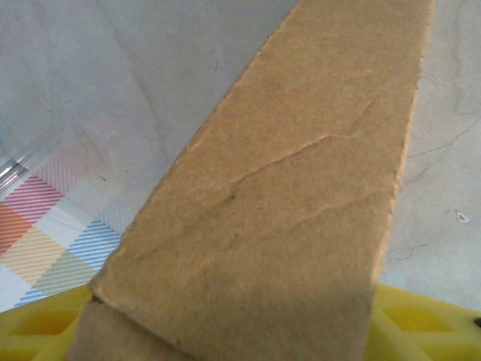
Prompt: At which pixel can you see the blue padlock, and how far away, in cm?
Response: I don't see the blue padlock anywhere in the frame.

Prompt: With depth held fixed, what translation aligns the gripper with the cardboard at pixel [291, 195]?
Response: 1 cm right and 4 cm up, then it's aligned.

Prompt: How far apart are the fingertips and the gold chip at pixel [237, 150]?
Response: I can't spot any gold chip.

